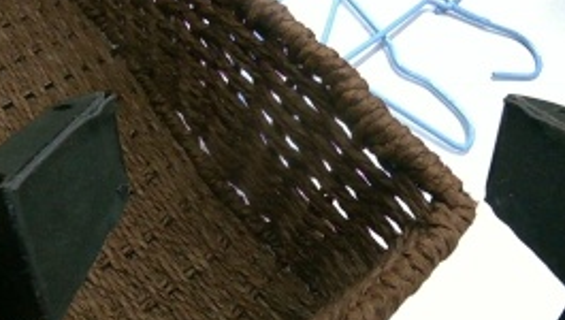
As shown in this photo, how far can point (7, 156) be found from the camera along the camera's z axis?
0.07 m

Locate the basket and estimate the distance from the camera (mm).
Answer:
(278, 131), 170 mm

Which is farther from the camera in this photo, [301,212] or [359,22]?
[359,22]

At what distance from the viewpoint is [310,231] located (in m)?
0.19

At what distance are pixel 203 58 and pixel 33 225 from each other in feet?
0.43

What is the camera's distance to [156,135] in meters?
0.24

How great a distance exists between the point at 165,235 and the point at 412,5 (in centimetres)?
26.1

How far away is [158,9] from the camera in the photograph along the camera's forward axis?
0.647 ft

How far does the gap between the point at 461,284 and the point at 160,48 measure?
0.19 metres

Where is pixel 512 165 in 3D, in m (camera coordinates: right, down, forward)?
(0.046, 0.001, 0.092)

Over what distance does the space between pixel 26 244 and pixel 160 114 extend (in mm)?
187

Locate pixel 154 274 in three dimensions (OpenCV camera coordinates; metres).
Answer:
(-0.057, 0.051, 0.206)

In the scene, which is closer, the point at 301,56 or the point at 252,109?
the point at 301,56

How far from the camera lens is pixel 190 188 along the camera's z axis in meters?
0.23

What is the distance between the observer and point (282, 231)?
0.21 meters

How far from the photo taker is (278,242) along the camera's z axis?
0.717 ft

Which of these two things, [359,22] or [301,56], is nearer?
[301,56]

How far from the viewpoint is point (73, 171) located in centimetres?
8.0
